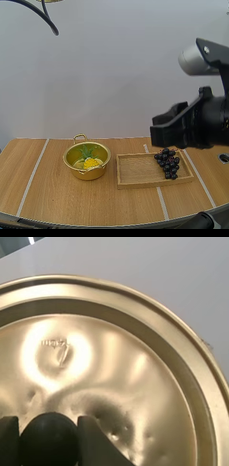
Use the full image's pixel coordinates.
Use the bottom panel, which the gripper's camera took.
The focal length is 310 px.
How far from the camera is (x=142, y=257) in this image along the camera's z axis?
187mm

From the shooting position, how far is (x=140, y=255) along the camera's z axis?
0.614ft

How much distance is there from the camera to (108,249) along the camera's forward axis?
18.5 cm

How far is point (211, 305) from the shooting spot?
186 mm

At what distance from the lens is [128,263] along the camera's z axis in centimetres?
18.5

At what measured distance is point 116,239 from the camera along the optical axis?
18.7cm

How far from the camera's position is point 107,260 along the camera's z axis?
183mm

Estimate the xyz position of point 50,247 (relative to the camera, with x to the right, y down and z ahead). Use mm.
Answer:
(-38, -62, 180)

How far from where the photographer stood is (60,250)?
181mm

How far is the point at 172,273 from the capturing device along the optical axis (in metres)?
0.188
